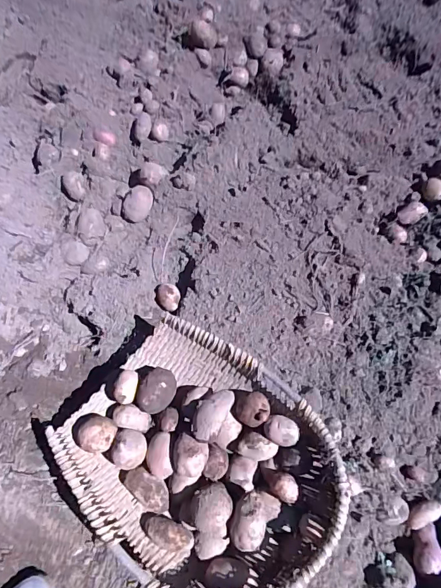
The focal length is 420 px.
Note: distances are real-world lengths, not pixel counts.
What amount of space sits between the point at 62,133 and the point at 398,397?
1.22 m

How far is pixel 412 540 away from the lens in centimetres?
96.2

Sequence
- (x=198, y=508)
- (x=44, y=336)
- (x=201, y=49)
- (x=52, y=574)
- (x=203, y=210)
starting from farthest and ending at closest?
(x=201, y=49) → (x=203, y=210) → (x=44, y=336) → (x=52, y=574) → (x=198, y=508)

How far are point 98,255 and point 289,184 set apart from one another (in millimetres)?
613

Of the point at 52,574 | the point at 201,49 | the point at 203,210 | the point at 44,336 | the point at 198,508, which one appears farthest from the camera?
the point at 201,49

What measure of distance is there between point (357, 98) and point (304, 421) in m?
1.18

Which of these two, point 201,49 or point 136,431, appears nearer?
point 136,431

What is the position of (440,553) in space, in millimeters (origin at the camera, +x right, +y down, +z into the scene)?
(501, 600, 927)

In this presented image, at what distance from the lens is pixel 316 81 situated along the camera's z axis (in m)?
1.53

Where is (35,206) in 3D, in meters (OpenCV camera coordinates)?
(-0.551, -0.251, 1.230)

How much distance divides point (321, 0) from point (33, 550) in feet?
6.82

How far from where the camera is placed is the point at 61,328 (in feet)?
3.67

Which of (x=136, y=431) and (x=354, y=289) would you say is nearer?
(x=136, y=431)

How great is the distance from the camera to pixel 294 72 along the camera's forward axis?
1542 mm

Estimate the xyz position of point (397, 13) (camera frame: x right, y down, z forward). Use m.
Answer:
(0.663, -1.049, 1.731)

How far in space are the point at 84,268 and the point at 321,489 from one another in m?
0.82

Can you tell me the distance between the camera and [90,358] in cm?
105.4

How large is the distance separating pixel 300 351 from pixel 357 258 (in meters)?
0.33

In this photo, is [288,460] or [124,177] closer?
[288,460]

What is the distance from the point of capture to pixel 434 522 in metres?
0.98

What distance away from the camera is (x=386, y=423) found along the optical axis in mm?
1013

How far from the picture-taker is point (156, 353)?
0.97m

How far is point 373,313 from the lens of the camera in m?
1.14
